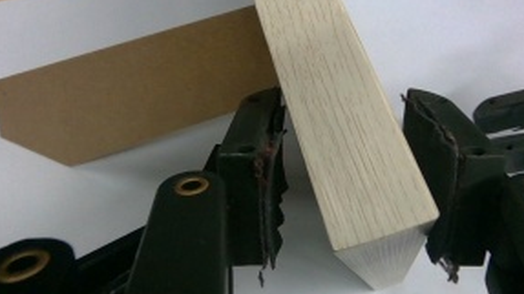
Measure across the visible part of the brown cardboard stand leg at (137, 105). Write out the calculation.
True span ≈ 6.0 cm
Edges: (120, 44), (148, 140)
Apparent span = √((148 − 120)² + (140 − 44)²) = 100 px
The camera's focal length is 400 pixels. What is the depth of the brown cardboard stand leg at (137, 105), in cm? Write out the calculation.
Depth = focal length × true span / apparent span = 400 × 6.0 / 100 = 24.0 cm
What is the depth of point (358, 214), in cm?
7.3
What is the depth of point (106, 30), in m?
0.300
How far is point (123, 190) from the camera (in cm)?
23.9
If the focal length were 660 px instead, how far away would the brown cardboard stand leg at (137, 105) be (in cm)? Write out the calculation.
Depth = focal length × true span / apparent span = 660 × 6.0 / 100 = 39.6 cm
